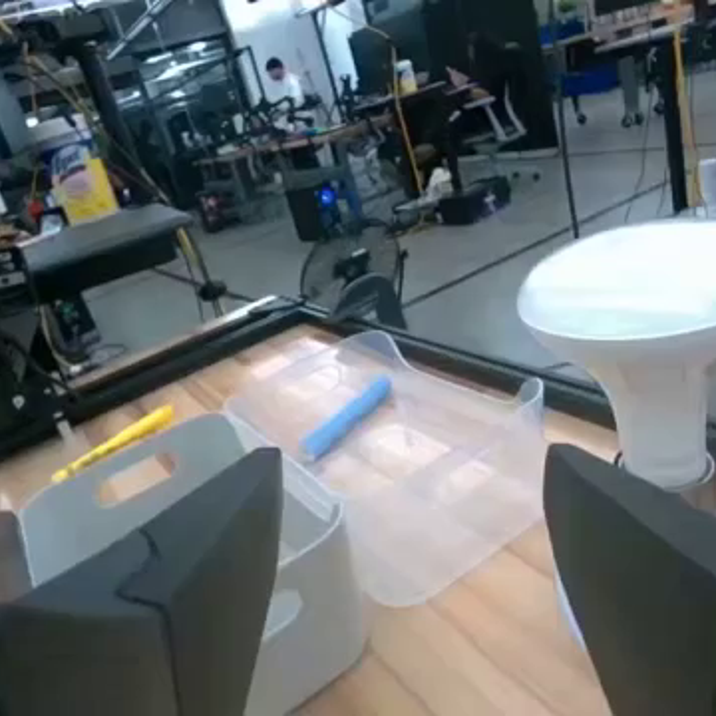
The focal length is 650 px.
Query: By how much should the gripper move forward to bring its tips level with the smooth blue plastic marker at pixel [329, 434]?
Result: approx. 37.3 cm
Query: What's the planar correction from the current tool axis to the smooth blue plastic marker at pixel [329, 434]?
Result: 3.7 cm left, 18.4 cm down
